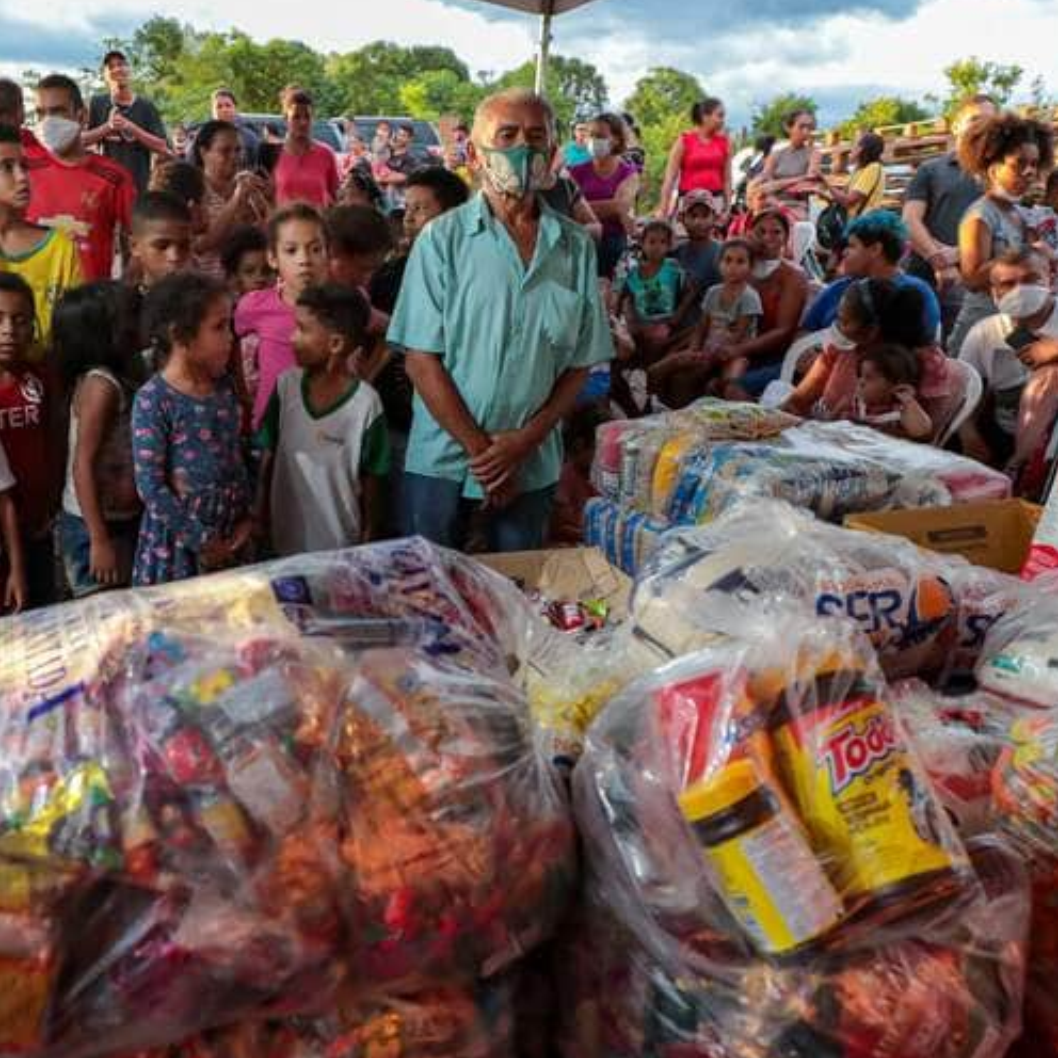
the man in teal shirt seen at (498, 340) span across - 51 cm
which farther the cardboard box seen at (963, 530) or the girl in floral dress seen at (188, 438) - The girl in floral dress
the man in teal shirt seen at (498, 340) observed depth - 281 cm
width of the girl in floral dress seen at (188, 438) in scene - 24 cm
